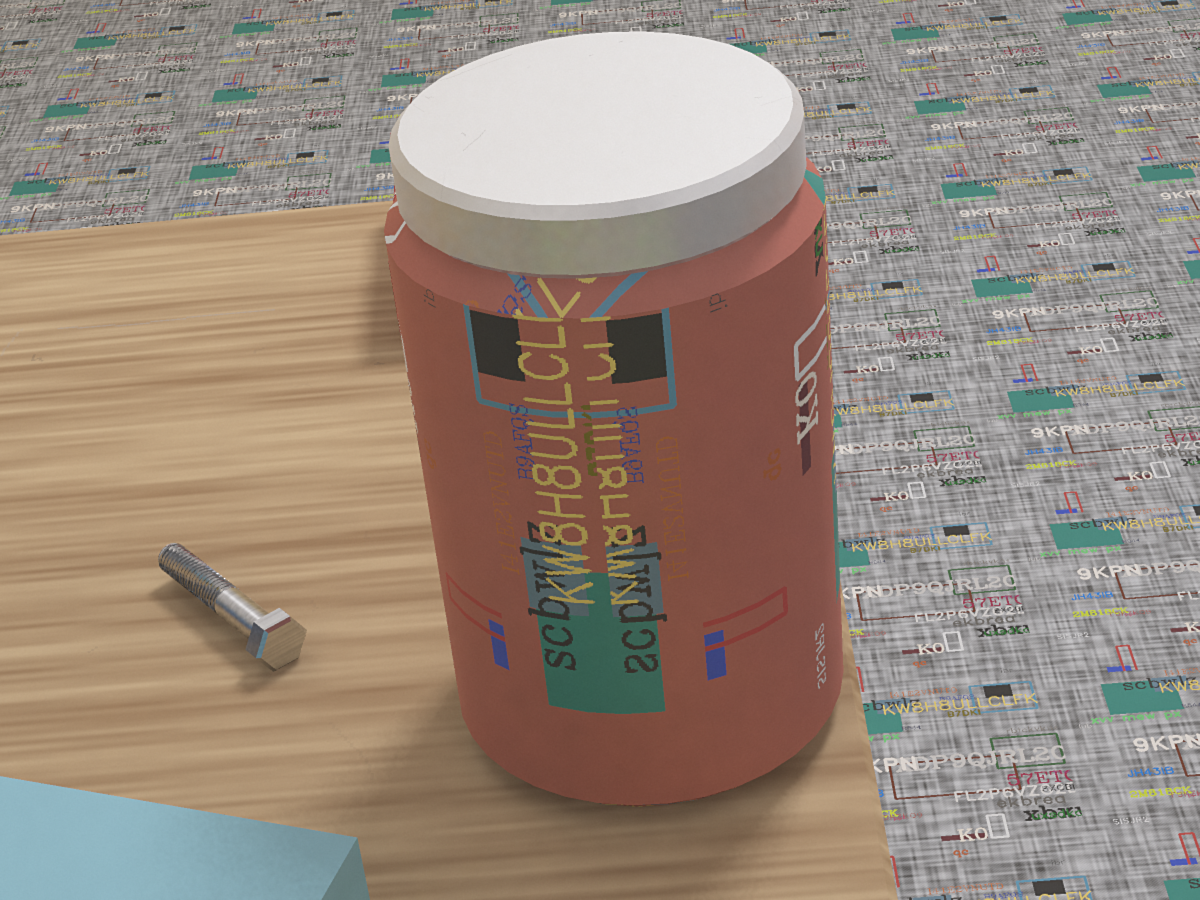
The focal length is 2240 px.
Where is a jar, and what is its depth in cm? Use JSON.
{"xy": [624, 409], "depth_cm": 41.3}
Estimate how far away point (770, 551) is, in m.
0.444
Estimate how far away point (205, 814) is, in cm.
42.5
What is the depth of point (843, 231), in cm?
255.3
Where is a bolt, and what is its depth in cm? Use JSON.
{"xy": [236, 608], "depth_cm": 53.1}
